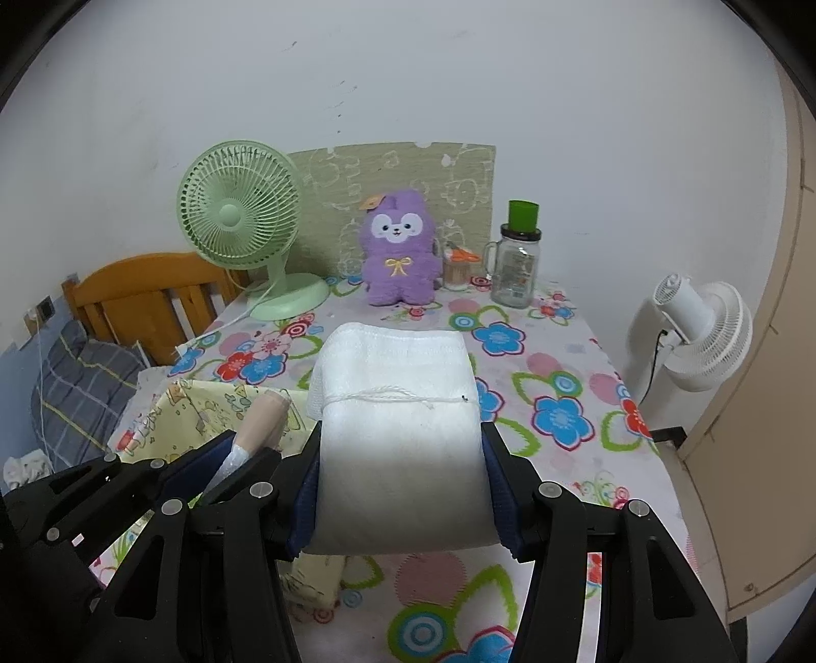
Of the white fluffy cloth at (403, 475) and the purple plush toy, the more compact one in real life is the white fluffy cloth.
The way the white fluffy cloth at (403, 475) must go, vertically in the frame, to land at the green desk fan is up.
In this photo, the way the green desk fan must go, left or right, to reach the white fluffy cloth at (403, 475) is right.
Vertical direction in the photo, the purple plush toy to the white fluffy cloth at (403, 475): down.
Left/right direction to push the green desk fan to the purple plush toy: right.
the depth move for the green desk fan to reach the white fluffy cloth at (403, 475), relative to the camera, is closer
